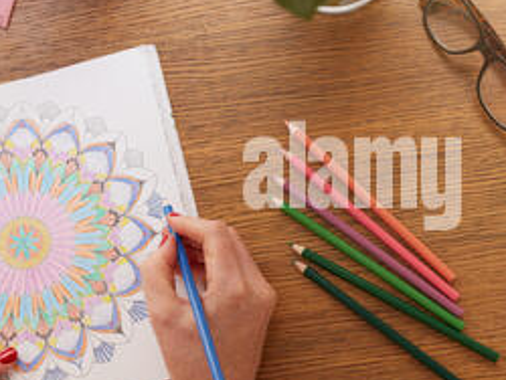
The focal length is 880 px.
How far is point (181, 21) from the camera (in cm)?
70.5
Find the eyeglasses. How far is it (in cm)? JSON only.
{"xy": [496, 67], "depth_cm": 69.8}
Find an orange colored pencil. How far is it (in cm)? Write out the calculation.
Pixel: (375, 205)
Edges: (286, 122), (452, 279)
Span in the image = sqrt((452 - 286)^2 + (279 - 122)^2) = 228 px
True span: about 17.4 cm
Distance from the camera = focal length * true span / span in the image = 880 * 17.4 / 228 = 67.2 cm
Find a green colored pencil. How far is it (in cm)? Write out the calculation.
Pixel: (395, 302)
Edges: (292, 245), (496, 358)
Span in the image = sqrt((496 - 292)^2 + (358 - 245)^2) = 233 px
True span: about 17.6 cm
Distance from the camera = focal length * true span / span in the image = 880 * 17.6 / 233 = 66.5 cm
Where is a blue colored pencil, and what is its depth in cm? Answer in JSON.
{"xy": [199, 312], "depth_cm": 64.0}
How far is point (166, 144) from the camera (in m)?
0.688
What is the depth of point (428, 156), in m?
0.687
